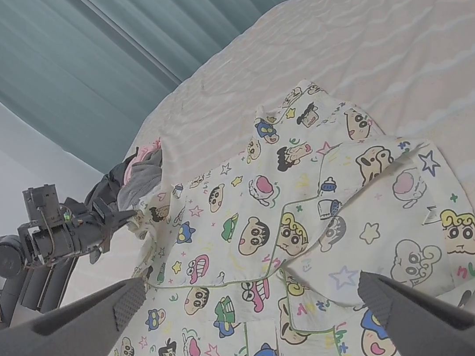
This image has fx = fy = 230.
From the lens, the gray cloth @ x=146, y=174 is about 64 centimetres away.
